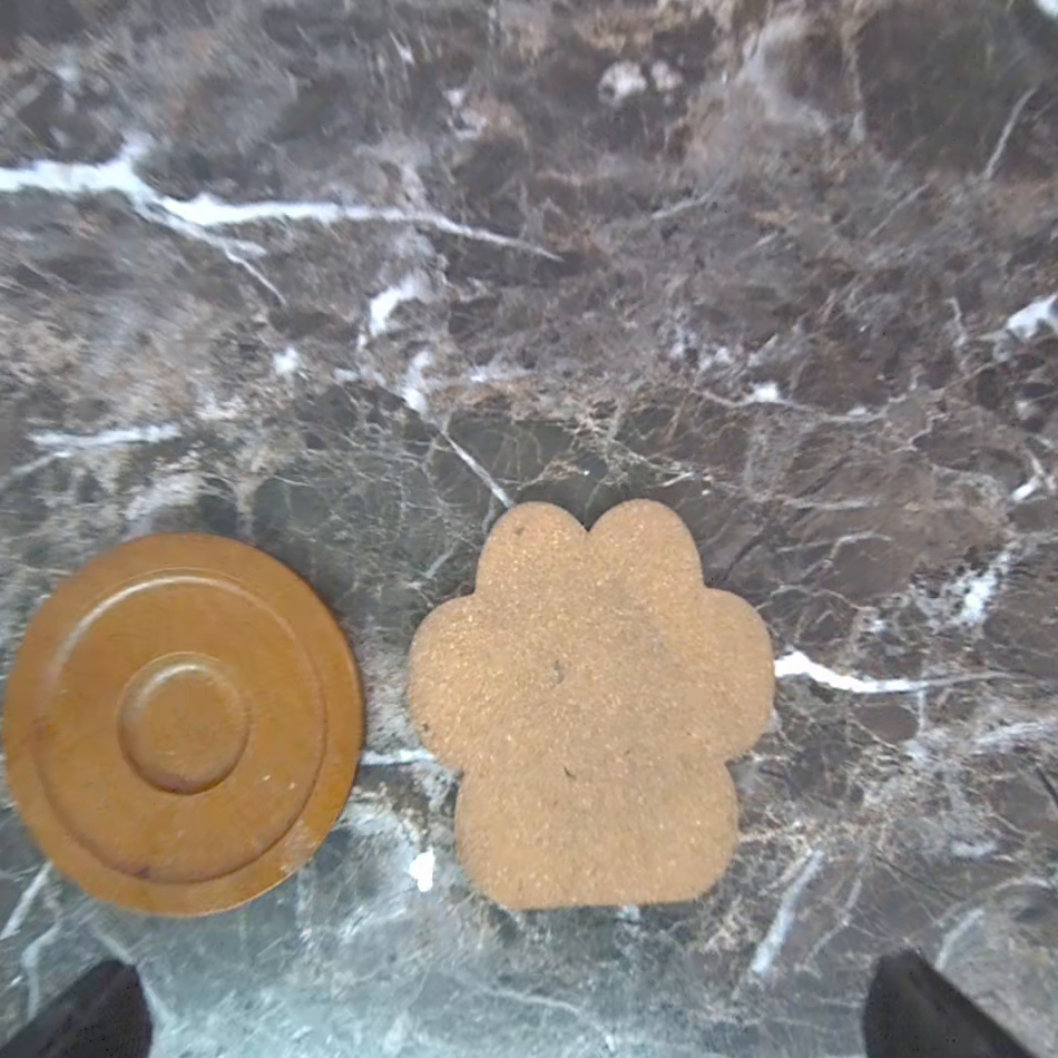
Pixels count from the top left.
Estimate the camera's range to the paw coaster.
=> 0.239 metres.
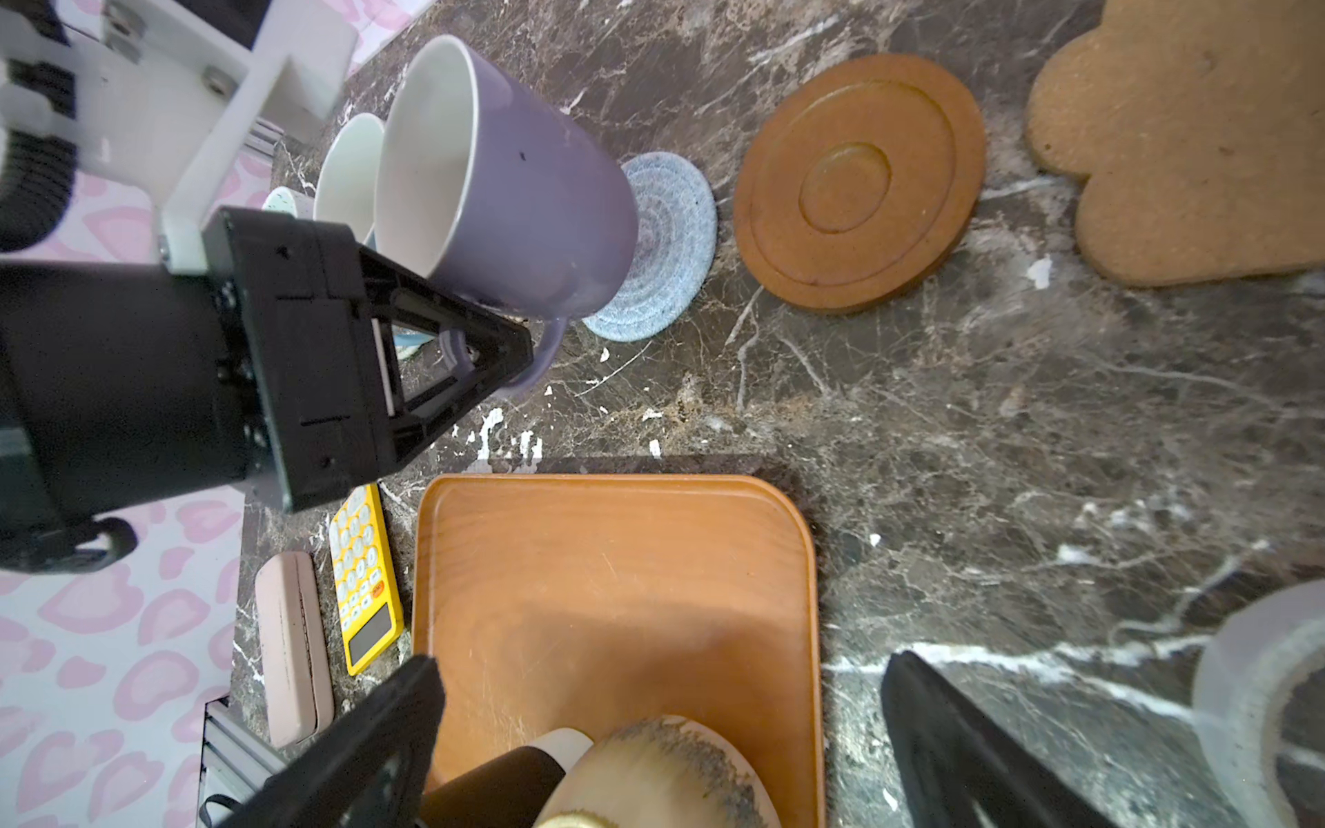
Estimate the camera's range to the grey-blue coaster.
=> 0.270 metres.
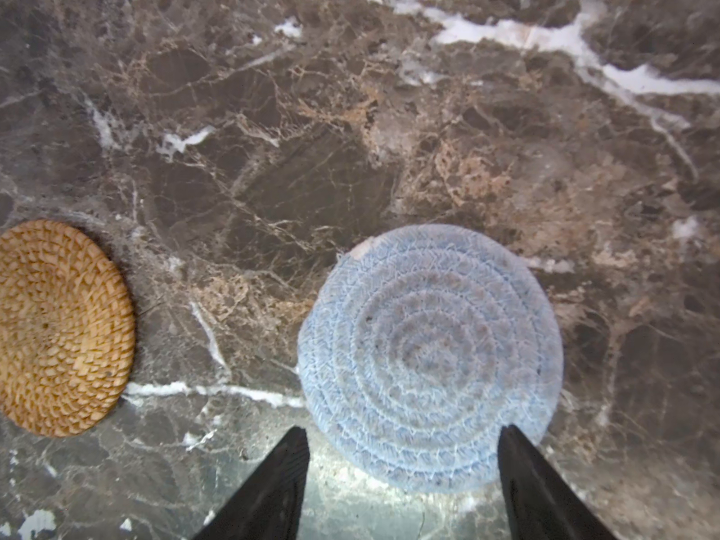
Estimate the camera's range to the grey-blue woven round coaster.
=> 0.125 metres.
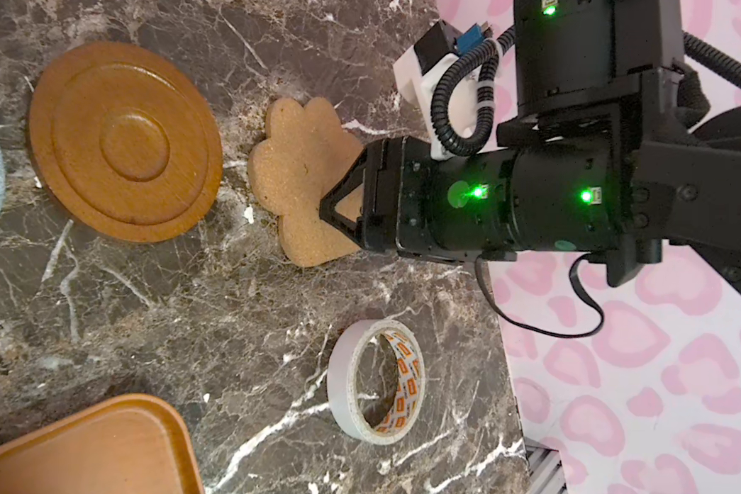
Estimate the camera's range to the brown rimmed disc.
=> 0.279 metres.
